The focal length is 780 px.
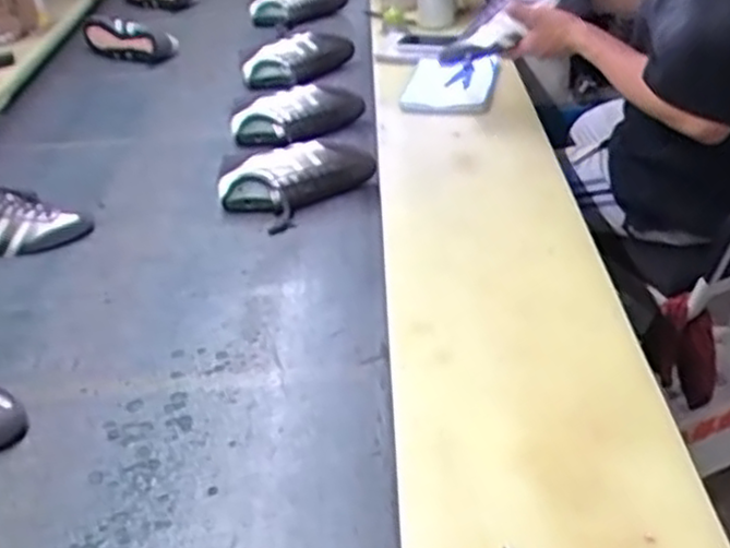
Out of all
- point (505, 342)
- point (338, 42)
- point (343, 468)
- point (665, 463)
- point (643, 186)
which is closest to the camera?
point (665, 463)

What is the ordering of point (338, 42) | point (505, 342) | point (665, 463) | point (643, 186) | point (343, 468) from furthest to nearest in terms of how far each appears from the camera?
point (338, 42)
point (643, 186)
point (505, 342)
point (343, 468)
point (665, 463)

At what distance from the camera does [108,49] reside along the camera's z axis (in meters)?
1.697

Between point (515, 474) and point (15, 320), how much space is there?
671mm

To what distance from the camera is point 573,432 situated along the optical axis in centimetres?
76.0

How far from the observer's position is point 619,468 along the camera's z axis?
0.714 meters

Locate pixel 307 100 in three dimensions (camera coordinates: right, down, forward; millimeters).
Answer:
(-103, -306, 1388)

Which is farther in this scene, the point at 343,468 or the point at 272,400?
the point at 272,400

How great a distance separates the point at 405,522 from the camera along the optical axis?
0.670m

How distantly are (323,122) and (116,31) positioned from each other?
0.591 meters

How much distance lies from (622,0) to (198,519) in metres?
1.435

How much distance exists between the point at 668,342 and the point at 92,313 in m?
0.837

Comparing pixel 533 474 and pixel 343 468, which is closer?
pixel 533 474

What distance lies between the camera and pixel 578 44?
112.7cm

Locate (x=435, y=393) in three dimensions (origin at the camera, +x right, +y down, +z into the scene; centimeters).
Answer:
(7.3, 12.4, 81.1)

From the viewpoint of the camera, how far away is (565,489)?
70.1cm

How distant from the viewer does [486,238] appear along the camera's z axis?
1015mm

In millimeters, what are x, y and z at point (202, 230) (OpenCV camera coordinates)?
(-241, -64, 1160)

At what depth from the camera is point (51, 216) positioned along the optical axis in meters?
1.116

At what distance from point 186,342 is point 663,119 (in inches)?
26.86

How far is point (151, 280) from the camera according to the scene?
42.43 inches

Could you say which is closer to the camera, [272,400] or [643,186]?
[272,400]

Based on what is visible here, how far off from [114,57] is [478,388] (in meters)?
1.224
